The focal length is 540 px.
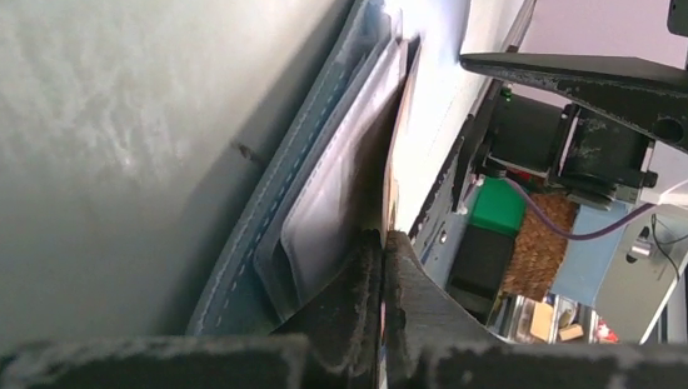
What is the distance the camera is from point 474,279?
819mm

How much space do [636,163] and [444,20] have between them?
0.326 metres

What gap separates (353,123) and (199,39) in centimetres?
4.7

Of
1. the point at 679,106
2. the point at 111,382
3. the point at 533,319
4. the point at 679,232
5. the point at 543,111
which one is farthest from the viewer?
the point at 533,319

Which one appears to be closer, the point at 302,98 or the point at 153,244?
the point at 153,244

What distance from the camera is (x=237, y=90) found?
0.085 m

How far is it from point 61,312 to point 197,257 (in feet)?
0.089

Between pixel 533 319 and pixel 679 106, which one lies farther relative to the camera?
pixel 533 319

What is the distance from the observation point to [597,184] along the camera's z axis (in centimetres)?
43.3

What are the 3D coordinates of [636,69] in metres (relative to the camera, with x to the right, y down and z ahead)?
(0.098, -0.042, 0.170)

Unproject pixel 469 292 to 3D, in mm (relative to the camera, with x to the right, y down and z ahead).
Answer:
(197, 152, 828)

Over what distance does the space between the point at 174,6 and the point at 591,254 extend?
2.889 feet

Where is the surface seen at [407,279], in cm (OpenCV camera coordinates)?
(1.2, 1.6, 10.4)

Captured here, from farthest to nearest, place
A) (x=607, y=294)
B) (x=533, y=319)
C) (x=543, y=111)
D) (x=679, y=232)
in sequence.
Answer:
(x=533, y=319), (x=607, y=294), (x=679, y=232), (x=543, y=111)

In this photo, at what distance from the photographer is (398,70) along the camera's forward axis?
0.435ft

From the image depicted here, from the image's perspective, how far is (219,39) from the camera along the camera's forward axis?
76 millimetres

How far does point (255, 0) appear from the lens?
0.081 meters

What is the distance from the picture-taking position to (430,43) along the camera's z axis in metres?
0.157

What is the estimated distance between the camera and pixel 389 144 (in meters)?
0.143

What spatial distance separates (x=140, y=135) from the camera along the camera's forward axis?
0.222 feet

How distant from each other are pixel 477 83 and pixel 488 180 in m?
0.551

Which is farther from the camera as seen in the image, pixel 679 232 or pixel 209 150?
pixel 679 232

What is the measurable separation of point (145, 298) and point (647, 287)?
114.8 centimetres
